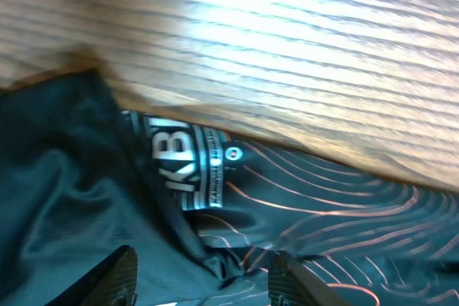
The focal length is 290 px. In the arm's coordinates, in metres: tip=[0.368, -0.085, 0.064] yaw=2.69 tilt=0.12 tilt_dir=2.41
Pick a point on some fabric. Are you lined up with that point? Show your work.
Fabric: at (64, 179)
Spot straight below the gripper: (191, 176)
Gap right in the image ≈ -0.060 m
Gap up in the image ≈ 0.002 m
Image right, in the arm's axes = (cos(yaw), sin(yaw)) = (cos(2.69), sin(2.69)) = (-0.900, 0.436)
Image up, in the arm's axes = (-sin(yaw), cos(yaw)) = (-0.436, -0.900)
Move = gap right · image right + gap up · image up = -0.060 · (-0.900, 0.436) + 0.002 · (-0.436, -0.900) = (0.053, -0.028) m
Target = tip + move = (0.368, -0.085) + (0.053, -0.028) = (0.421, -0.113) m
Distance to move = √(0.053² + (-0.028)²) = 0.060 m
Lined up (within 0.02 m)? 0.060 ≥ 0.02, so no
